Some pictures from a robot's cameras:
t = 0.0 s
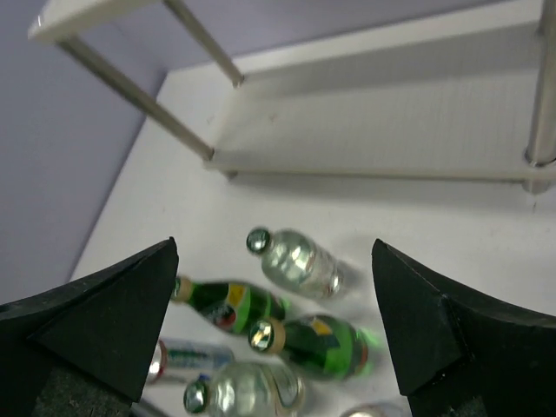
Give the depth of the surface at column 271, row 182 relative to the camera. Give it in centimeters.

58 centimeters

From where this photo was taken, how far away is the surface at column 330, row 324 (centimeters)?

34 centimeters

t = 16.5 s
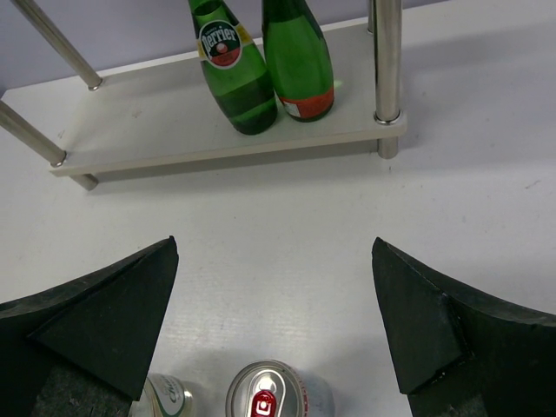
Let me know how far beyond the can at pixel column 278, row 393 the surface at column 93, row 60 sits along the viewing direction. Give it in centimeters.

50 centimeters

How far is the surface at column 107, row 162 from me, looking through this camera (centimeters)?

46 centimeters

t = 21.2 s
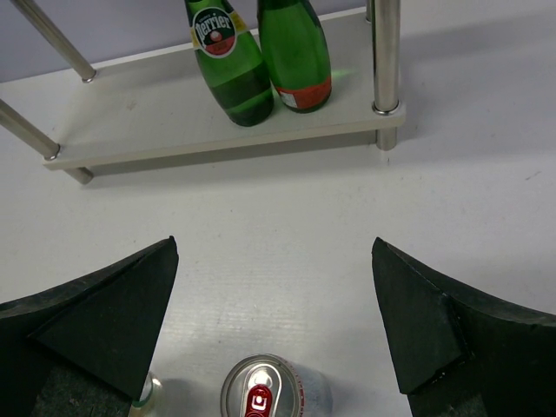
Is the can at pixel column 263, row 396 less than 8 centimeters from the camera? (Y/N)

N

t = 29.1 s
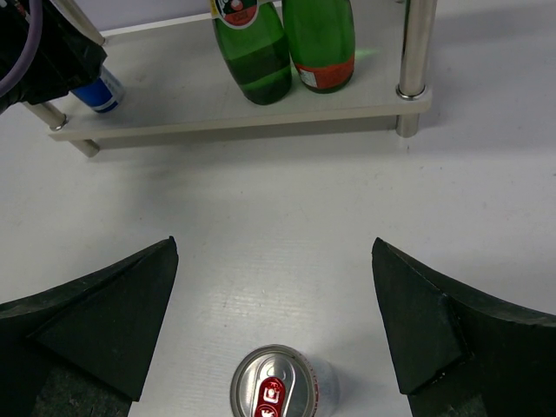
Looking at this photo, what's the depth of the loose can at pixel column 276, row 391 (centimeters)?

19 centimeters

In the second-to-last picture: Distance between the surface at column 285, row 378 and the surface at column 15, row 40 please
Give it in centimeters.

84 centimeters

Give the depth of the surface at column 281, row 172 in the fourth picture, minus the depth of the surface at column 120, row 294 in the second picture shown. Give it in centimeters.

32 centimeters

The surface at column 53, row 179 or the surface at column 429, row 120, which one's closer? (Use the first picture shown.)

the surface at column 429, row 120

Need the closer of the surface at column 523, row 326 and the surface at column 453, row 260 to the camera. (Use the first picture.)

the surface at column 523, row 326

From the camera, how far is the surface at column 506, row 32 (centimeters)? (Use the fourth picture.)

44 centimeters

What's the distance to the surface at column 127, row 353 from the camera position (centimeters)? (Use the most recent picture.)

11 centimeters

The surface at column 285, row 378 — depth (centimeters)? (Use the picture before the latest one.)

20 centimeters

